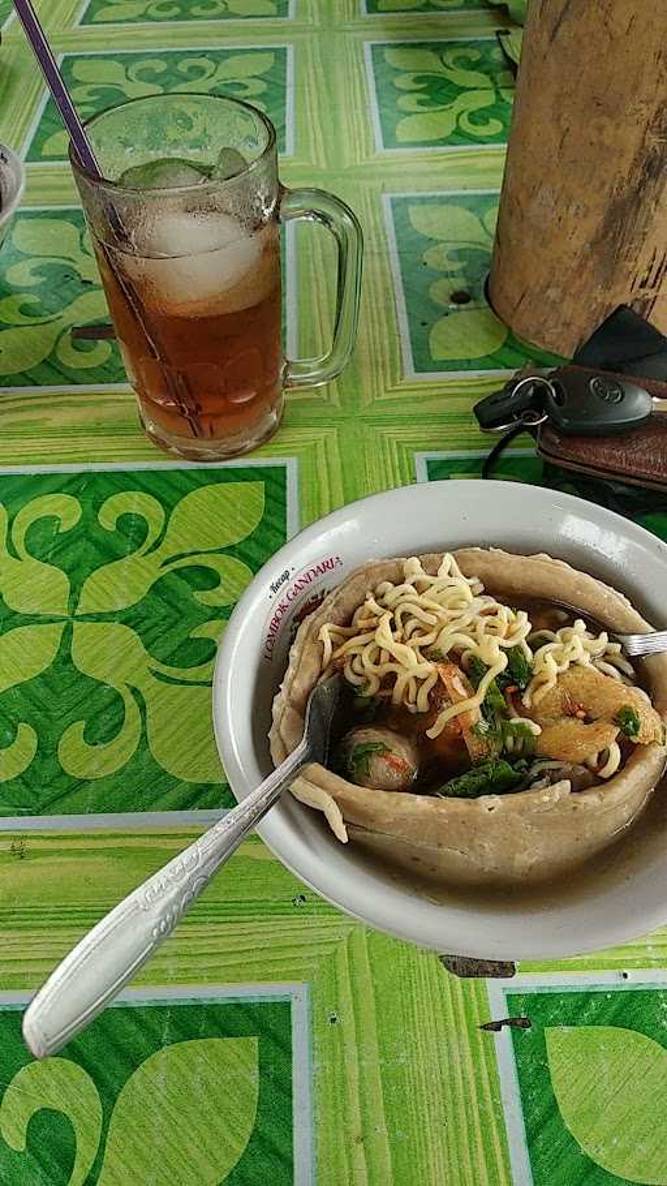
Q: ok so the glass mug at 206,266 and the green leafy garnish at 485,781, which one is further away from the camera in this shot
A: The glass mug is the farther one.
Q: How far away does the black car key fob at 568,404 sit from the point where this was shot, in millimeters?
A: The camera is 539 mm from the black car key fob at 568,404.
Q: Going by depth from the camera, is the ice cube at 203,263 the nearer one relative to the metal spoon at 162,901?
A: no
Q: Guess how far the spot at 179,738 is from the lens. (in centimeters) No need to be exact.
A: I'd say 49 cm.
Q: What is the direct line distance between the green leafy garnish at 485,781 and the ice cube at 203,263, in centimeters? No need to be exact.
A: About 25 cm.
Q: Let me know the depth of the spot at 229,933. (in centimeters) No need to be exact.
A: Roughly 44 cm.
